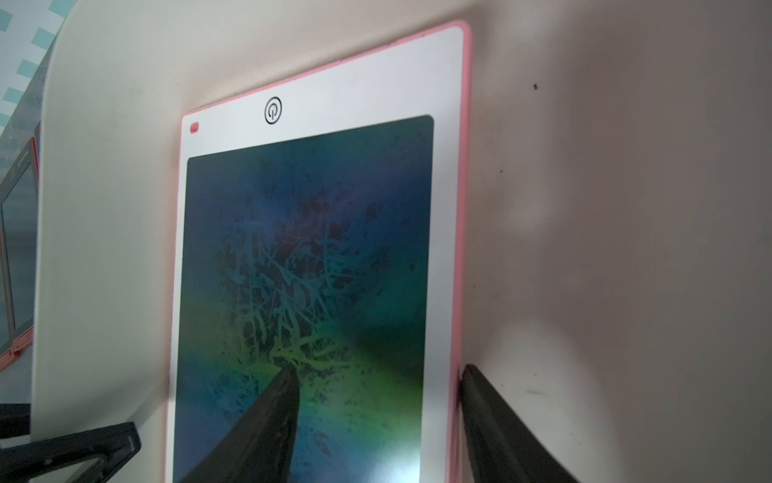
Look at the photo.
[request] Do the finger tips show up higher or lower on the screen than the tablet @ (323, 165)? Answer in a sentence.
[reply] In the picture, the finger tips appear lower than the tablet @ (323, 165).
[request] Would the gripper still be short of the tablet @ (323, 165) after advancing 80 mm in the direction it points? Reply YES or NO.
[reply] NO.
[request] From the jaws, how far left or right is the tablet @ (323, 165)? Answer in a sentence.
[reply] Laterally, the tablet @ (323, 165) lies away from the gripper tips by 27 mm left.
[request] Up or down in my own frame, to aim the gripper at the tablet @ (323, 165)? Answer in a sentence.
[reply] In gripper coordinates, the vertical direction toward the tablet @ (323, 165) is up.
